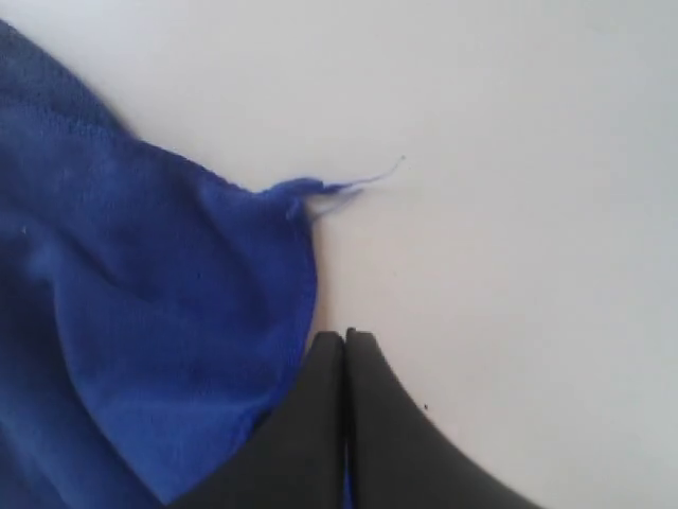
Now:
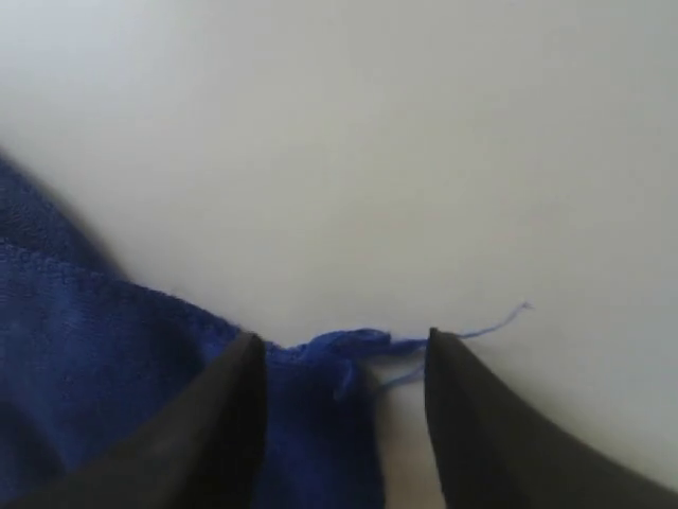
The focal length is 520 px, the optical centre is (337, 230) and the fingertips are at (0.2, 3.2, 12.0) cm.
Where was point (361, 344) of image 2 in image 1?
[304, 188]
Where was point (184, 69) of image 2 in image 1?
out of view
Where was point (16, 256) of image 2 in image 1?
[65, 123]
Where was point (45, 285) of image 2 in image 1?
[87, 144]
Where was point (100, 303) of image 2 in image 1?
[128, 156]
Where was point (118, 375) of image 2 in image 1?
[143, 204]
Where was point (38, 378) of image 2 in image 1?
[86, 205]
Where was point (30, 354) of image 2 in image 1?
[80, 190]
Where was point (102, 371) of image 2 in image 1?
[132, 202]
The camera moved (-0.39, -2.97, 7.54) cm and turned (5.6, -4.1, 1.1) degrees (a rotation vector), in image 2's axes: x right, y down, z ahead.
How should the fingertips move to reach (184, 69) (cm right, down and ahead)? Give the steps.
In image 1: out of view, so can't triangulate
Depth by eye ≈ 15.4 cm
Right of the camera = (x - centre x) · depth / focal length = (184 - 337) · 15.4 / 520 = -4.5 cm
Down from the camera = (y - centre y) · depth / focal length = (69 - 230) · 15.4 / 520 = -4.8 cm
Offset = (right, down, depth) - fingertips = (-4.5, -4.8, 15.4) - (0.2, 3.2, 12.0) = (-4.7, -8.0, 3.4) cm
Between the fingers? no
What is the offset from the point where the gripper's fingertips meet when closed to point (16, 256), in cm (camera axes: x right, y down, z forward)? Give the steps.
In image 1: (65, 123)
Lens distortion: small
Without the rotation = (65, 123) rotated by (-5.6, 4.1, -1.1) degrees = (113, 182)
Shift in x = 113 - 16 = 97 px
Pixels from centre = 113 - 337 = -224 px
Depth = (focal length · move right - pixels from centre · move ahead) / shift = (520 · (-0.39) - (-224) · 7.54) / 97 = (-202.8 - (-1688.96)) / 97 = 1486.16 / 97 = 15.3 cm
Right of the camera = (x - centre x) · depth / focal length = (16 - 337) · 15.3 / 520 = -9.4 cm
Down from the camera = (y - centre y) · depth / focal length = (256 - 230) · 15.3 / 520 = 0.8 cm
Offset = (right, down, depth) - fingertips = (-9.4, 0.8, 15.3) - (0.2, 3.2, 12.0) = (-9.6, -2.4, 3.3) cm
Between the fingers? no
